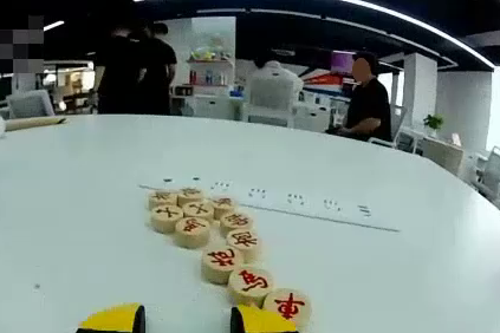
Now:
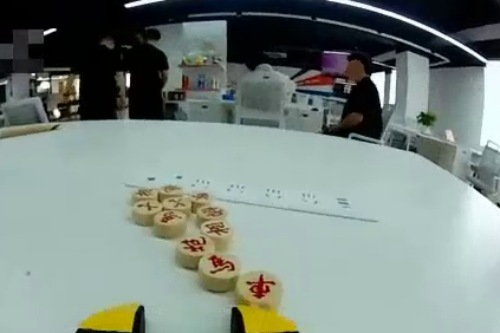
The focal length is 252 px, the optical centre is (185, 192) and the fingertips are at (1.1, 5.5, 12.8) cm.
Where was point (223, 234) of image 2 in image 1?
[251, 245]
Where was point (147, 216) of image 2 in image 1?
[167, 223]
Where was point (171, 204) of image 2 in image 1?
[193, 210]
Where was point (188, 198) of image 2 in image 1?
[210, 204]
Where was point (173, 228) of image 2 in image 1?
[197, 237]
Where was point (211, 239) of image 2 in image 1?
[239, 252]
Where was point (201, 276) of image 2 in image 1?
[230, 293]
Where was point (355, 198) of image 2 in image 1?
[374, 205]
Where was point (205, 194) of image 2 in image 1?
[227, 199]
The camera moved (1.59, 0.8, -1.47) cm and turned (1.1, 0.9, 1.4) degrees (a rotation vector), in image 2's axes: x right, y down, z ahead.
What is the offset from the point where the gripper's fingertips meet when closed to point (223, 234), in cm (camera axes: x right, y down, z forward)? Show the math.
In image 1: (251, 245)
Lens distortion: too large to triangulate
Estimated depth ≈ 18.2 cm
Right of the camera = (x − centre x) × depth / focal length = (223 − 185) × 18.2 / 252 = 2.7 cm
Down from the camera = (y − centre y) × depth / focal length = (234 − 192) × 18.2 / 252 = 3.0 cm
Offset = (right, down, depth) − fingertips = (2.7, 3.0, 18.2) − (1.1, 5.5, 12.8) = (1.6, -2.5, 5.4) cm
Would closing now pinch that exact spot? no
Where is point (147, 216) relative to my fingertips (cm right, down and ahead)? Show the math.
In image 1: (167, 223)
Lens distortion: small
Without the rotation = (167, 223) rotated by (-1.1, -0.9, -1.4) degrees = (164, 228)
Parallax in x = 164 − 147 = 17 px
Pixels from centre = 164 − 185 = -21 px
Depth = (focal length × move right − pixels from centre × move ahead) / parallax = (252 × 1.59 − (-21) × (-1.47)) / 17 = (400.68 − 30.87) / 17 = 369.81 / 17 = 21.8 cm
Right of the camera ≈ -3.4 cm
Down from the camera ≈ 2.2 cm
Offset = (right, down, depth) − fingertips = (-3.4, 2.2, 21.8) − (1.1, 5.5, 12.8) = (-4.5, -3.3, 9.0) cm
Would closing now pinch that exact spot? no
